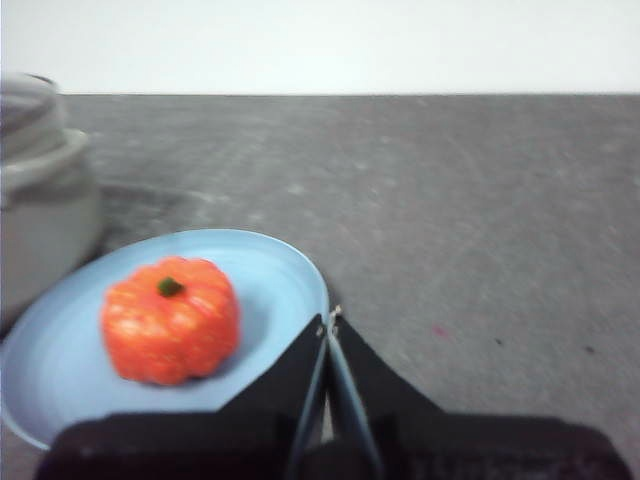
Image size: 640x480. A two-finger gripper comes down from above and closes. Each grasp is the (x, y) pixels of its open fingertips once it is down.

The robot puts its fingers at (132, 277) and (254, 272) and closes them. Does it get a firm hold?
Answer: No

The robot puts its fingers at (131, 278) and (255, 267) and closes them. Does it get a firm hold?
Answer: No

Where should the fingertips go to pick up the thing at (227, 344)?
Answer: [[93, 348], [243, 292]]

